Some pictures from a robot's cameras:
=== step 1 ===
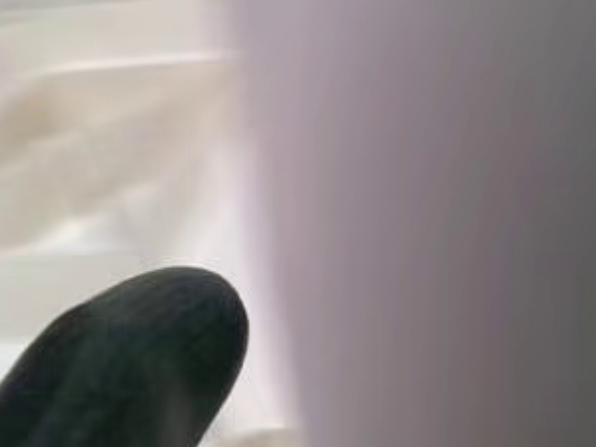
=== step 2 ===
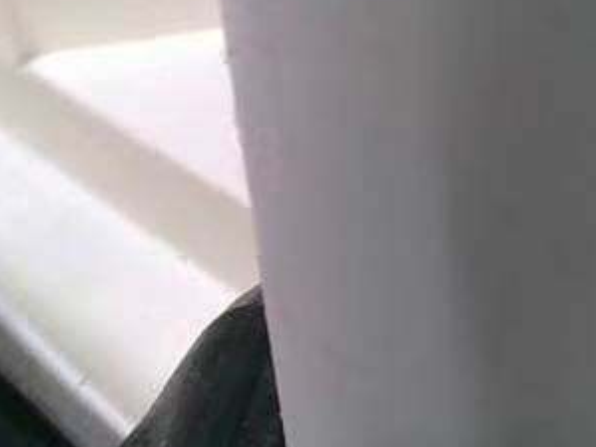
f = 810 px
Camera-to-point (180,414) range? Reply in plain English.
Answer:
Close to 2.6 in.
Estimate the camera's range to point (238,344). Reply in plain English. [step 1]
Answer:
I'd say 3.8 in.
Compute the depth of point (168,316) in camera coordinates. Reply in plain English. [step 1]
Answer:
Around 3.4 in.
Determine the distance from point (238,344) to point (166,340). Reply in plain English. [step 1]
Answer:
Straight line: 0.7 in.
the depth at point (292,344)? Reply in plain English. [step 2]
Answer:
The depth is 2.2 in.
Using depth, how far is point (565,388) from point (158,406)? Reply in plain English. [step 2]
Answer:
About 1.3 in, straight-line.
